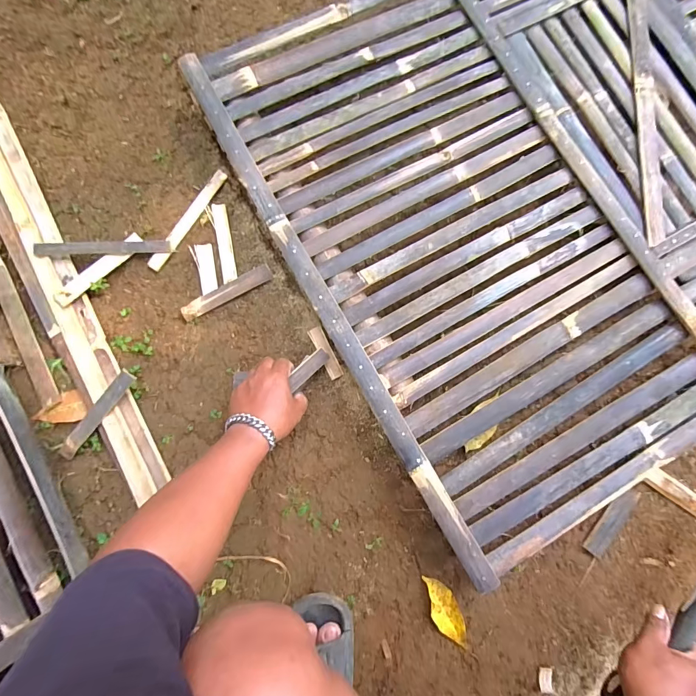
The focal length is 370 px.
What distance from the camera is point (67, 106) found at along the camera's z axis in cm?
65.4

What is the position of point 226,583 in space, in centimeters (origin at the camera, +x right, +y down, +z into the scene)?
(-17.9, 34.5, 54.9)

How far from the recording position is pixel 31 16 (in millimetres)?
674

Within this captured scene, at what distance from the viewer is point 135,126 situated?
651mm

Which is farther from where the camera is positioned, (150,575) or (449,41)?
(449,41)

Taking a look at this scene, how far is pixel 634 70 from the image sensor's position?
24.69 inches

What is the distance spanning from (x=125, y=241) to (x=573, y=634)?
0.909 metres

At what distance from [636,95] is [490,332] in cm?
47.7

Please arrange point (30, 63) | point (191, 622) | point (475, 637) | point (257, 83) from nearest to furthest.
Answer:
point (191, 622) → point (475, 637) → point (257, 83) → point (30, 63)

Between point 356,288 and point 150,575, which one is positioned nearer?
point 150,575

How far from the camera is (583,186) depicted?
0.596 meters

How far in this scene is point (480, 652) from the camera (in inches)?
21.16

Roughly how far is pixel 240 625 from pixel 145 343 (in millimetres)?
474

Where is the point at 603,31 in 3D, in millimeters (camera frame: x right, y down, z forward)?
(438, -543, 643)

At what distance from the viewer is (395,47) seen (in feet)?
2.106

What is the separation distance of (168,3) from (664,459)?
1.120 meters

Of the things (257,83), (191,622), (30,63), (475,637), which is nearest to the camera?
(191,622)

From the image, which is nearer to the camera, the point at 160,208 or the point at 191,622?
the point at 191,622

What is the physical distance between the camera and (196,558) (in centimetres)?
34.0

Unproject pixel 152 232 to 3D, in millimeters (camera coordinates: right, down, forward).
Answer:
(-326, -193, 625)

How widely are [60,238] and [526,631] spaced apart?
3.105 ft

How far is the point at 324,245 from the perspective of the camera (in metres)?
0.567

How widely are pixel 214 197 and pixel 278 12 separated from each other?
378 mm
